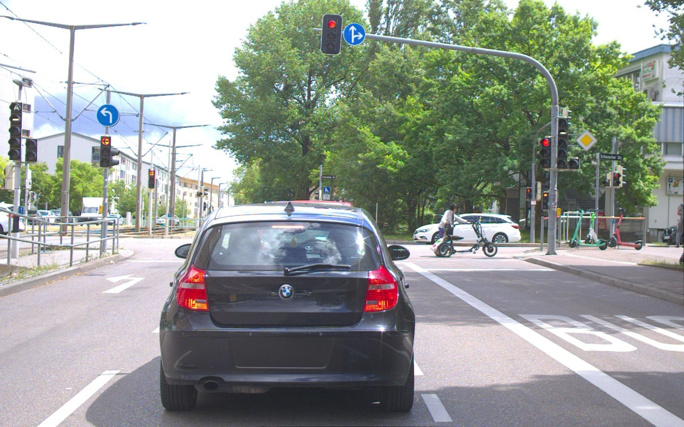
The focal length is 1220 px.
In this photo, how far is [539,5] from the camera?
61429mm

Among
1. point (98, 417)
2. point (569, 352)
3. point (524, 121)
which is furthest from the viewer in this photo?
point (524, 121)

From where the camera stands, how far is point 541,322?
49.2ft

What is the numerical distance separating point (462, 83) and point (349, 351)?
5653 centimetres

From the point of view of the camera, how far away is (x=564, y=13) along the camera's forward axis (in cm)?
6273

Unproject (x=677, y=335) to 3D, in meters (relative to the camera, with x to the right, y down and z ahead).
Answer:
(3.80, 1.41, 13.71)

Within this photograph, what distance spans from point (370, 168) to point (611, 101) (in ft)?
49.9

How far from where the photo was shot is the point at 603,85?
59.6 meters

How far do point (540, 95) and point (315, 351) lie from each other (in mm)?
53962

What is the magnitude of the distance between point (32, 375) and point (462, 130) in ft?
168

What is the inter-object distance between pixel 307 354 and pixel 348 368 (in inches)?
10.9

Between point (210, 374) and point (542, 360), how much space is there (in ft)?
15.1

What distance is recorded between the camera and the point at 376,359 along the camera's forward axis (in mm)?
7592

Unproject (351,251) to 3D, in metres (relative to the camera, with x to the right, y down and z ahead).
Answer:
(0.09, 0.32, 9.14)

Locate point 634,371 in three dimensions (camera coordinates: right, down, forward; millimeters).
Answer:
(2592, 1418, 10730)

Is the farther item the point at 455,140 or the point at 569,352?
the point at 455,140

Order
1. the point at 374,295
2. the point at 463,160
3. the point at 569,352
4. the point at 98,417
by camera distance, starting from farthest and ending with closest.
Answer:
the point at 463,160 > the point at 569,352 > the point at 98,417 > the point at 374,295

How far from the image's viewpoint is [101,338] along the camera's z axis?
12.6 m

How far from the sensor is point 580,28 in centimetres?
6267

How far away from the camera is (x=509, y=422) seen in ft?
26.9

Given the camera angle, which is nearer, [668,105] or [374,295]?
[374,295]

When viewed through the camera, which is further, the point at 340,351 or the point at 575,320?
the point at 575,320

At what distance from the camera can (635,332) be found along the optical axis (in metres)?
14.0
